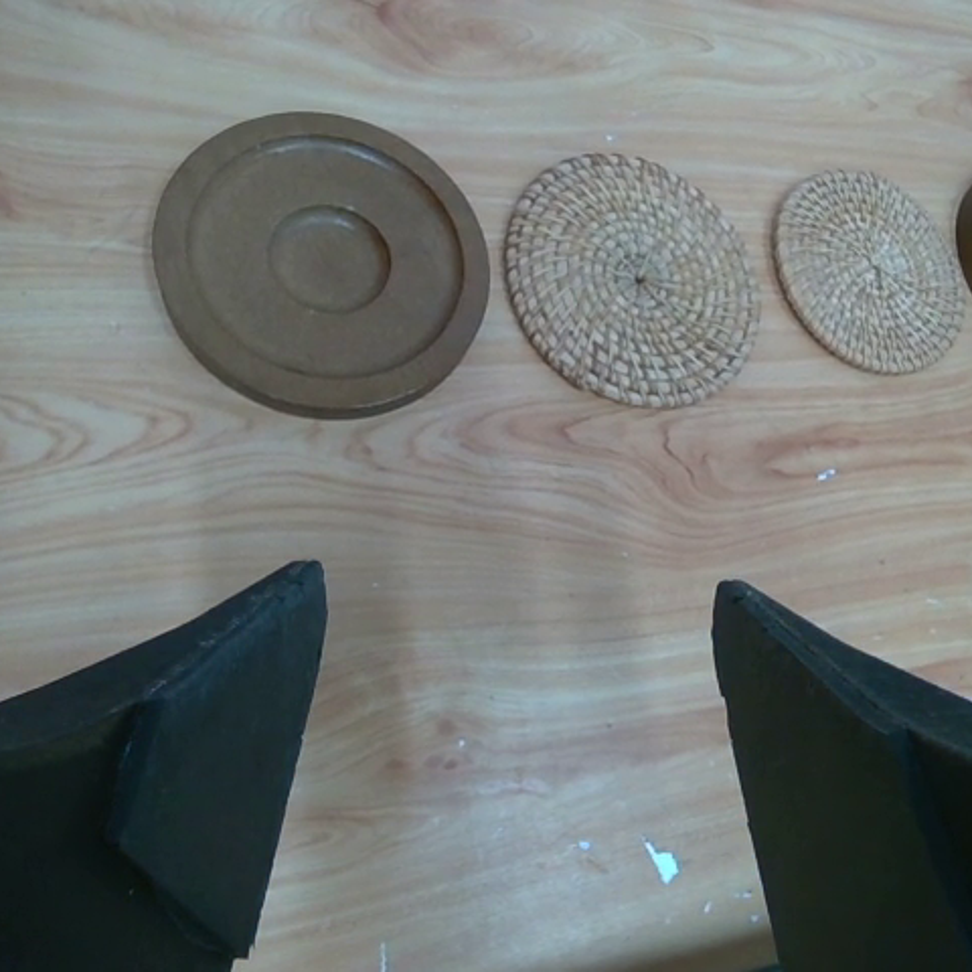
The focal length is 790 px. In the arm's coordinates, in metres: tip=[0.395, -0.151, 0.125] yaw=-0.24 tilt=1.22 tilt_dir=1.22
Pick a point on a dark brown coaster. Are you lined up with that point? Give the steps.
Dark brown coaster: pixel (320, 262)
Spot straight below the gripper: (419, 657)
Gap right in the image ≈ -0.044 m
Gap up in the image ≈ 0.127 m
Image right, in the arm's axes = (cos(yaw), sin(yaw)) = (cos(-0.24), sin(-0.24)) = (0.971, -0.238)
Image up, in the arm's axes = (-sin(yaw), cos(yaw)) = (0.238, 0.971)
Move = gap right · image right + gap up · image up = -0.044 · (0.971, -0.238) + 0.127 · (0.238, 0.971) = (-0.012, 0.134) m
Goal = tip + move = (0.395, -0.151) + (-0.012, 0.134) = (0.383, -0.017) m
Length of the move = √((-0.012)² + 0.134²) = 0.135 m
Lined up (within 0.02 m)? 0.135 ≥ 0.02, so no
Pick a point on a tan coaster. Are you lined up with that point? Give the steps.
Tan coaster: pixel (632, 288)
Spot straight below the gripper: (419, 657)
Gap right in the image ≈ 0.072 m
Gap up in the image ≈ 0.141 m
Image right, in the arm's axes = (cos(yaw), sin(yaw)) = (cos(-0.24), sin(-0.24)) = (0.971, -0.238)
Image up, in the arm's axes = (-sin(yaw), cos(yaw)) = (0.238, 0.971)
Move = gap right · image right + gap up · image up = 0.072 · (0.971, -0.238) + 0.141 · (0.238, 0.971) = (0.103, 0.120) m
Goal = tip + move = (0.395, -0.151) + (0.103, 0.120) = (0.498, -0.031) m
Length of the move = √(0.103² + 0.120²) = 0.158 m
Lined up (within 0.02 m)? 0.158 ≥ 0.02, so no
